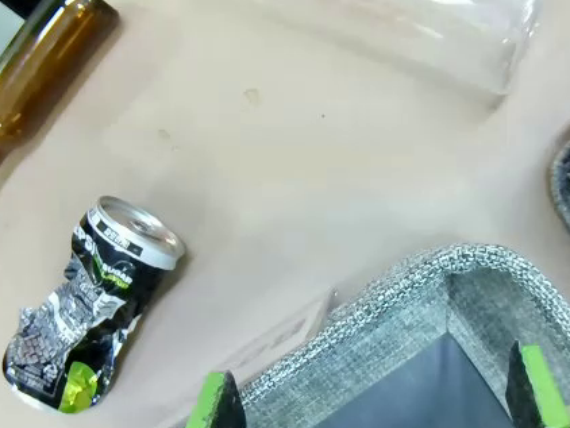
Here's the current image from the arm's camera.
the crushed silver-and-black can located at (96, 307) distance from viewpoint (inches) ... 9.2
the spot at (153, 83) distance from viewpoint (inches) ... 11.7
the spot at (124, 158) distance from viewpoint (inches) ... 11.6
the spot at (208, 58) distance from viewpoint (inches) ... 11.4
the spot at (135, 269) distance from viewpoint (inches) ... 9.0
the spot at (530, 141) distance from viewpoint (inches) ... 9.1
